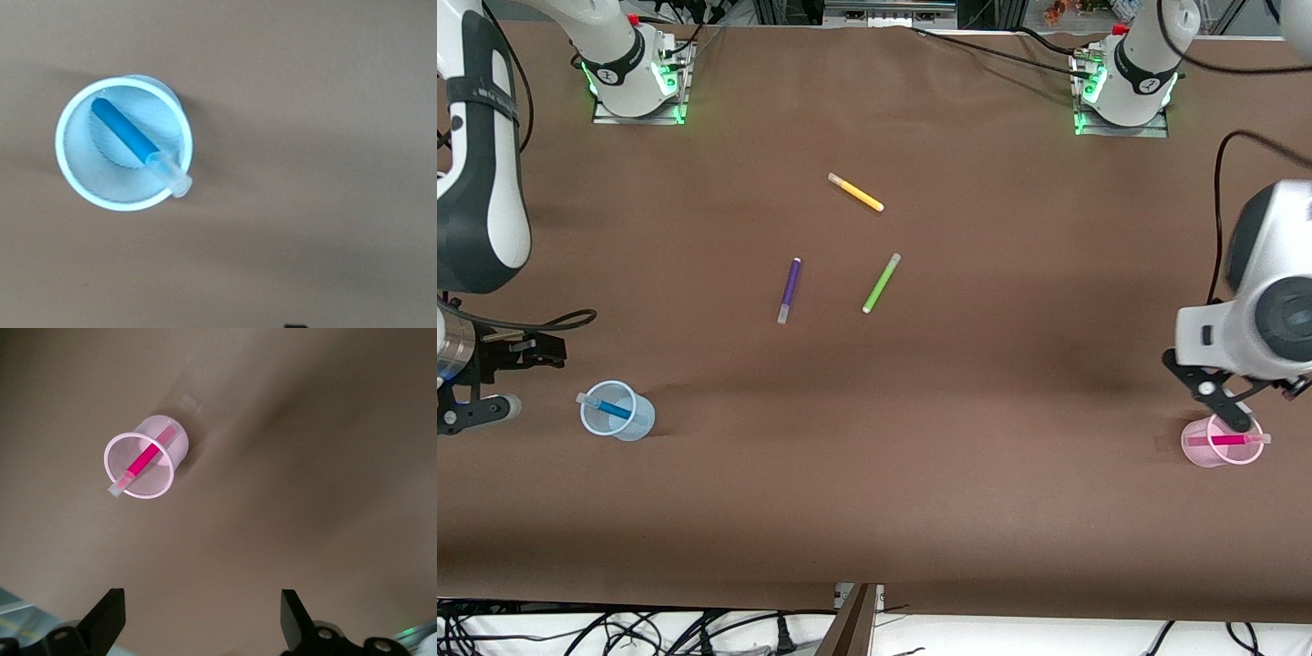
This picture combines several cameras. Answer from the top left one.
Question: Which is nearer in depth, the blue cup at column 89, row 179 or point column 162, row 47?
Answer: That would be the blue cup at column 89, row 179.

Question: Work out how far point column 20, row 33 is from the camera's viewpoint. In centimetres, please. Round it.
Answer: Depth: 38 cm.

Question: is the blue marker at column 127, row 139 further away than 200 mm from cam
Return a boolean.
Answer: True

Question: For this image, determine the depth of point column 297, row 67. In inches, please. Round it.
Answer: Depth: 16 in.

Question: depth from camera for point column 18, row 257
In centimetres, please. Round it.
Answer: 42 cm or so.

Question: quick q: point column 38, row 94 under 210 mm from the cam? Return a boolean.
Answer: False

